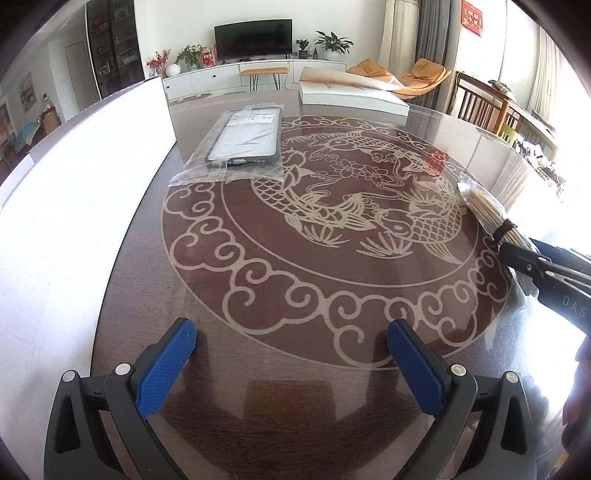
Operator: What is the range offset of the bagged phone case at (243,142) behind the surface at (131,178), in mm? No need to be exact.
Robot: 53 mm
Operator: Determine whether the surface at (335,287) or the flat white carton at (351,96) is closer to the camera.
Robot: The surface at (335,287)
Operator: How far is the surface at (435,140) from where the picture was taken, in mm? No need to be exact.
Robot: 276 mm
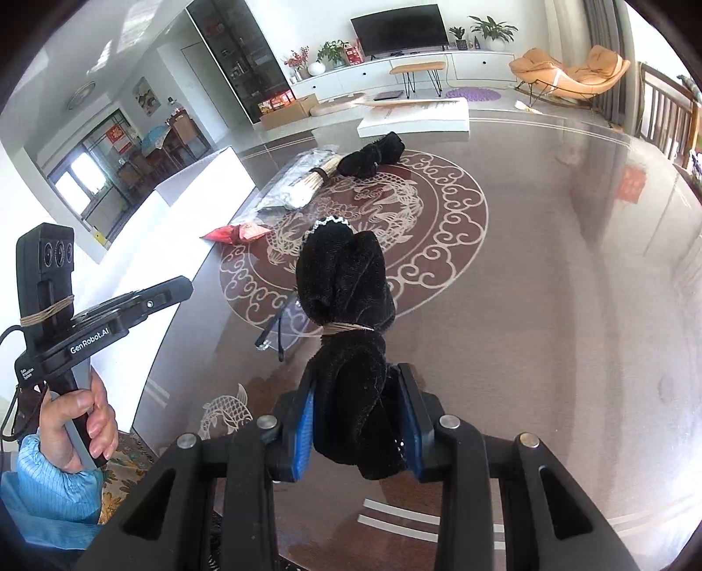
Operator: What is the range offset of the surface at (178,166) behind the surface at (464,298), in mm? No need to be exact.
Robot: 3150 mm
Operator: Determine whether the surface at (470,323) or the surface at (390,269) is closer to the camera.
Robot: The surface at (470,323)
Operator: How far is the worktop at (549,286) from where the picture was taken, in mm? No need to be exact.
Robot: 191 mm
